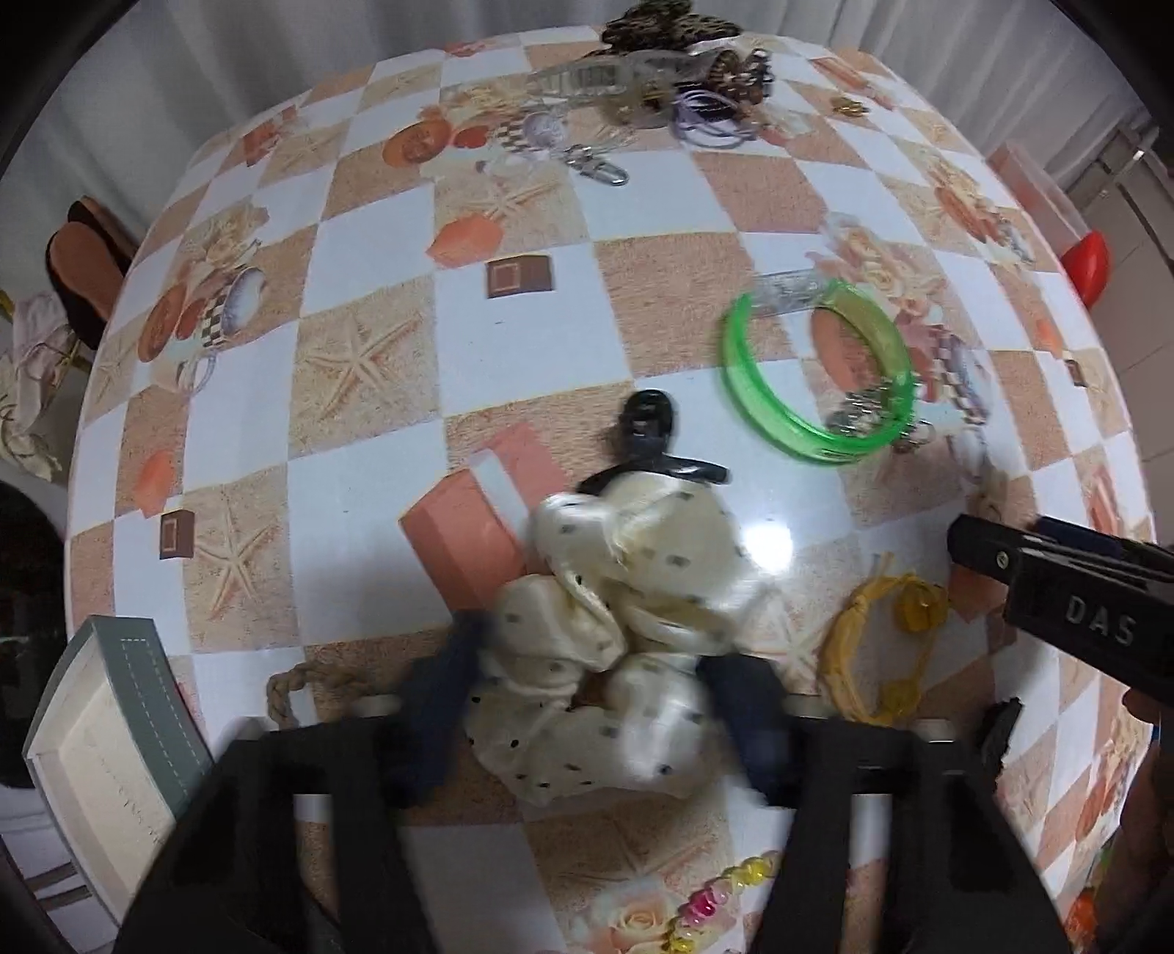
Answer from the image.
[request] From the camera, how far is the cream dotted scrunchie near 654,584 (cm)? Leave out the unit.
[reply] 10.6
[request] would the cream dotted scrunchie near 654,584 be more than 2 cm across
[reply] yes
